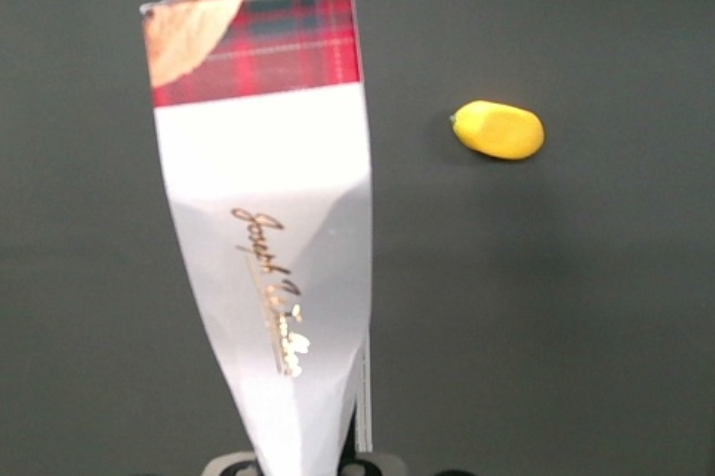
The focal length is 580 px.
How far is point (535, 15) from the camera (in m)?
0.523
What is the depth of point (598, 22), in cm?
52.2
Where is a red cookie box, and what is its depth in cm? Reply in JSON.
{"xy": [265, 274], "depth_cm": 10.9}
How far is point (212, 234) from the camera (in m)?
0.110
